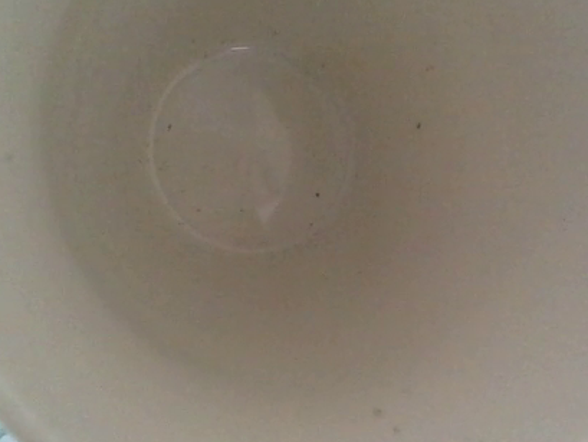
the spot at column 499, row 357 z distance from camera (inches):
2.9
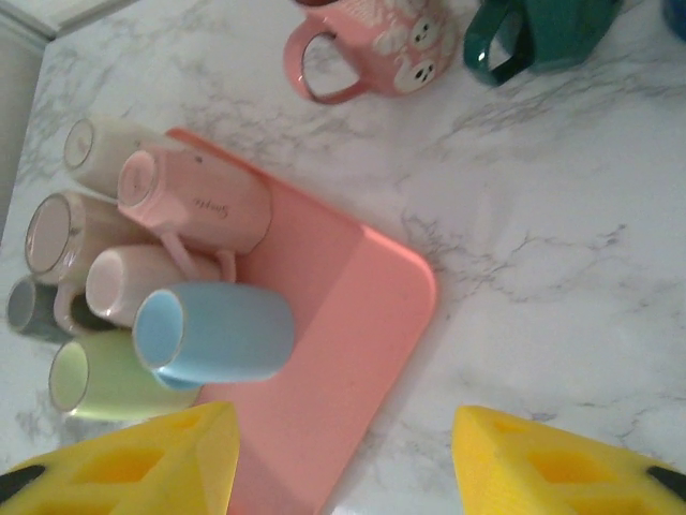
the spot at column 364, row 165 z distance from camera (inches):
14.0
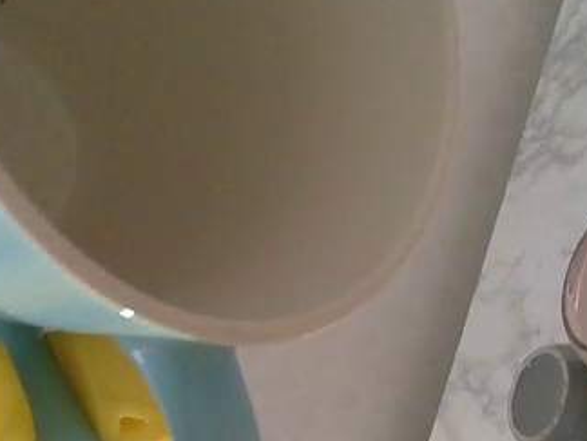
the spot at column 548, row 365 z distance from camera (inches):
14.9
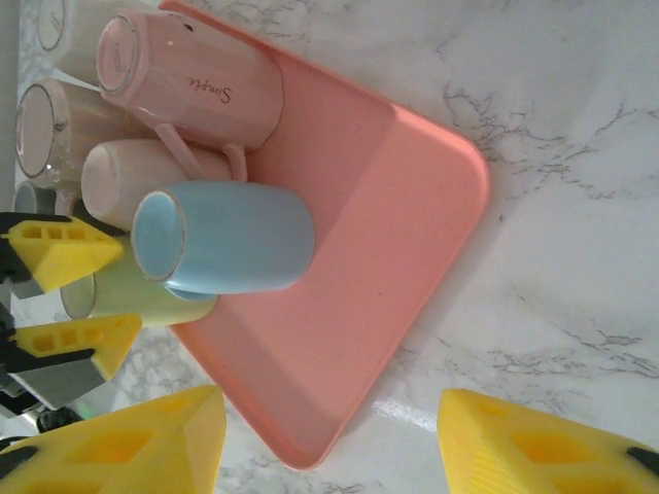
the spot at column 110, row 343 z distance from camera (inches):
9.2
